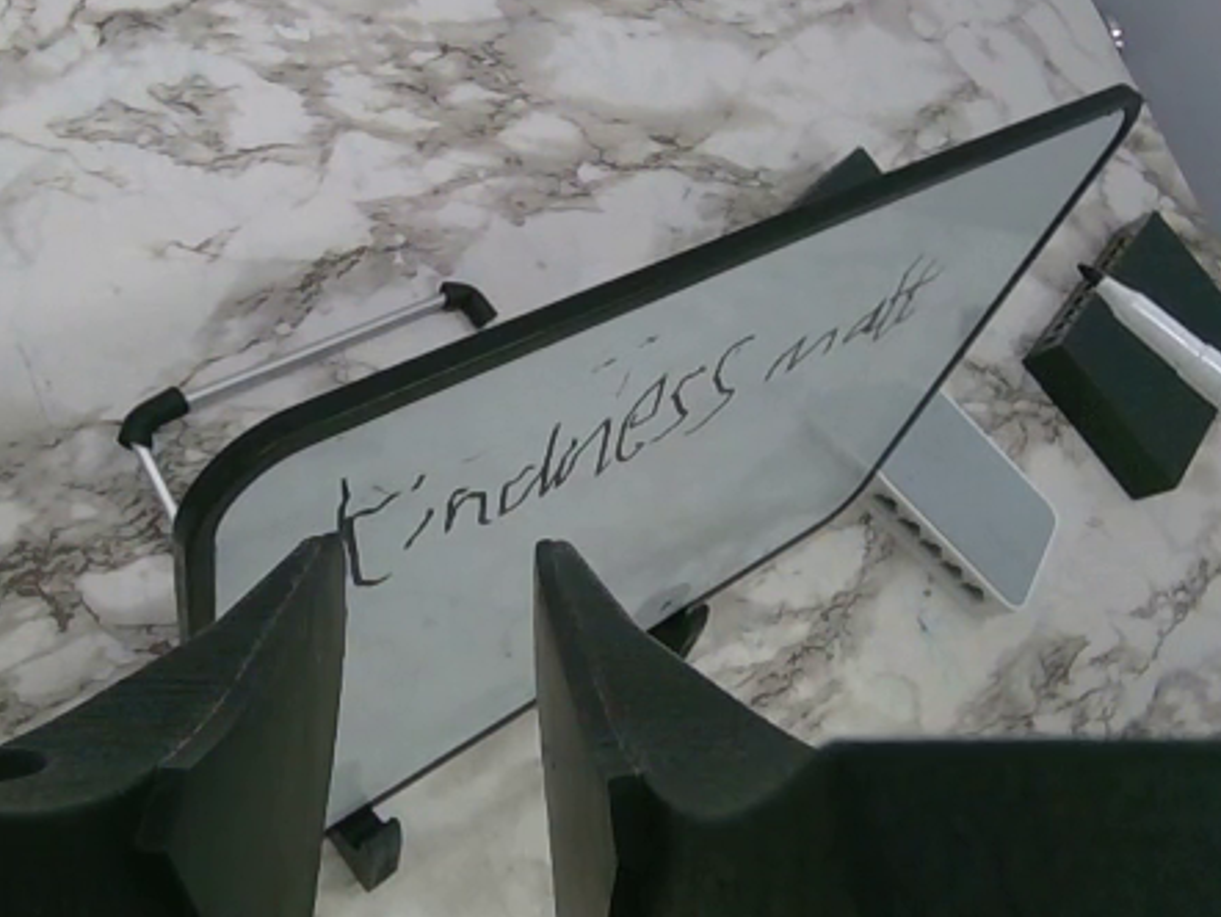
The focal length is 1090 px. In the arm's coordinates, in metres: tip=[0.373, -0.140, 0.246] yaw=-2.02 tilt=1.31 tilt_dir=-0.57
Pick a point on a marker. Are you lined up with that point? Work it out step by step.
Marker: pixel (1211, 374)
Where the gripper would land if it went straight down: (166, 750)
Error right in the image ≈ 0.209 m
Error up in the image ≈ 0.076 m
Image right, in the arm's axes = (cos(yaw), sin(yaw)) = (cos(-2.02), sin(-2.02)) = (-0.434, -0.901)
Image up, in the arm's axes = (-sin(yaw), cos(yaw)) = (0.901, -0.434)
Move = error right × image right + error up × image up = 0.209 × (-0.434, -0.901) + 0.076 × (0.901, -0.434) = (-0.022, -0.221) m
New position = tip + move = (0.373, -0.140) + (-0.022, -0.221) = (0.351, -0.361) m
Distance to move = √((-0.022)² + (-0.221)²) = 0.222 m
Lined up (within 0.02 m)? 0.222 ≥ 0.02, so no
